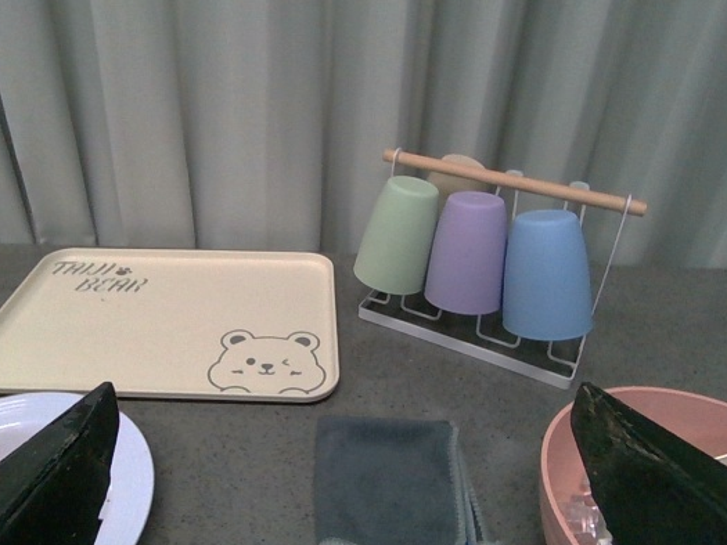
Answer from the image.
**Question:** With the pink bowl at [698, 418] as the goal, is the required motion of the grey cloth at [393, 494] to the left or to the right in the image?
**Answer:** right

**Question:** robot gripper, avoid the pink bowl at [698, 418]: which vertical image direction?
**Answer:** up

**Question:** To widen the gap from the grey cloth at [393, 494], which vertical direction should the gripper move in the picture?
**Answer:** up

